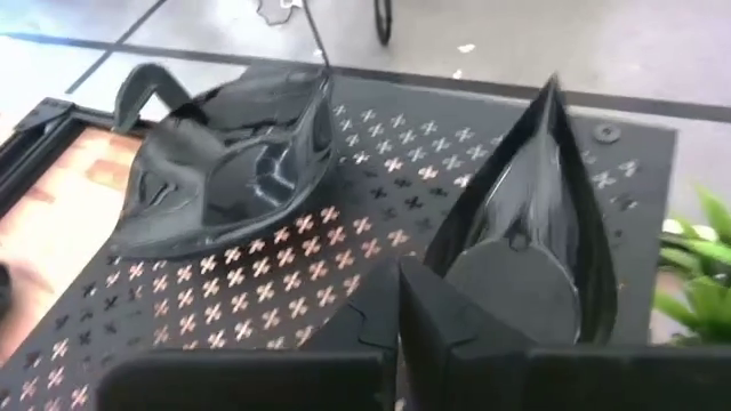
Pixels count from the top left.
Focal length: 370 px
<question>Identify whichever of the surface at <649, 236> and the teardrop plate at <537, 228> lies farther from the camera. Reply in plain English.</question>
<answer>Ranking the surface at <649, 236> and the teardrop plate at <537, 228> by depth, the farther comes out as the surface at <649, 236>.</answer>
